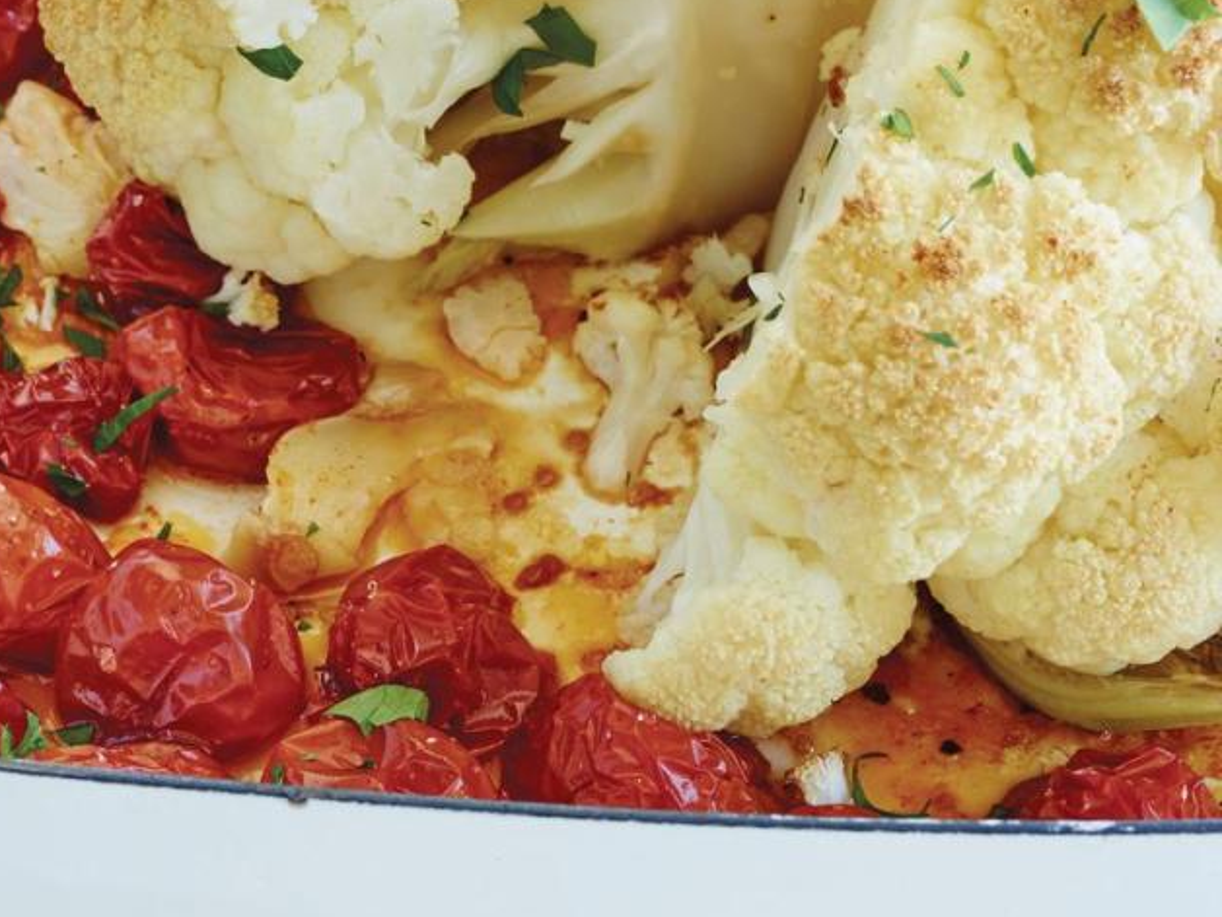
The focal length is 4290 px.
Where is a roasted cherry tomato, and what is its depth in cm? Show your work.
Position in the image: (629, 758)
Edges: (518, 738), (775, 787)
Size in pixels = sqrt((775 - 518)**2 + (787 - 738)**2) = 262 px
True size ~ 3.2 cm
Depth = focal length * true size / size in pixels = 4290 * 3.2 / 262 = 52.4 cm
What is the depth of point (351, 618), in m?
0.541
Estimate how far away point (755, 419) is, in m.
0.516
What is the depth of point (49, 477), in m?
0.564
